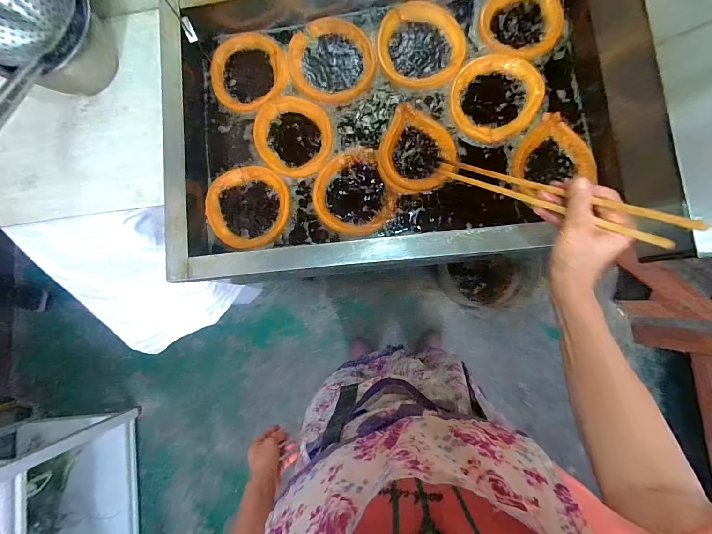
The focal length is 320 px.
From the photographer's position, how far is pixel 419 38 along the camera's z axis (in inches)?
26.03

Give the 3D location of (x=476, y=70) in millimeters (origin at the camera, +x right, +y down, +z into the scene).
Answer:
(234, -383, 632)

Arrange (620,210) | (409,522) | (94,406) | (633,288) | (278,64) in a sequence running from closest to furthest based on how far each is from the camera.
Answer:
(409,522)
(620,210)
(278,64)
(633,288)
(94,406)

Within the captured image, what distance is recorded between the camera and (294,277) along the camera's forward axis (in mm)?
1419

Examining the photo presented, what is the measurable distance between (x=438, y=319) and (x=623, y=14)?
1.088 m

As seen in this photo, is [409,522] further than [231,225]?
No

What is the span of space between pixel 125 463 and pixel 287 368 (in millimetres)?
825

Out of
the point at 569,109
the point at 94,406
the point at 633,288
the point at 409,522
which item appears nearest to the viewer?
the point at 409,522

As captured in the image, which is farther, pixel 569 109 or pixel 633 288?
pixel 633 288

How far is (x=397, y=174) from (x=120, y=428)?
161.5 centimetres

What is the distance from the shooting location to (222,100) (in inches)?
27.43

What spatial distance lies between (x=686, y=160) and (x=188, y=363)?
2.016 meters

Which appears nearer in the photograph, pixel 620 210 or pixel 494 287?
pixel 620 210

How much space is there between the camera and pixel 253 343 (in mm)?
1440

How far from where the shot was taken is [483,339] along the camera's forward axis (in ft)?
4.323

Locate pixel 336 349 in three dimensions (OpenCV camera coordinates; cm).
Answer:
(-8.5, 36.2, 141.9)

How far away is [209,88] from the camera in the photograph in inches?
27.81

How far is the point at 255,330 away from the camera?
142.7cm

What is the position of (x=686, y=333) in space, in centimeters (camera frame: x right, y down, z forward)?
(103.3, 20.7, 101.3)

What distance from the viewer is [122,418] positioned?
140.4cm

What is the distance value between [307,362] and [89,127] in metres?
1.070

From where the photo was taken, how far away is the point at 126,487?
1.394m

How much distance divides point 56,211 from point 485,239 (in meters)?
0.914
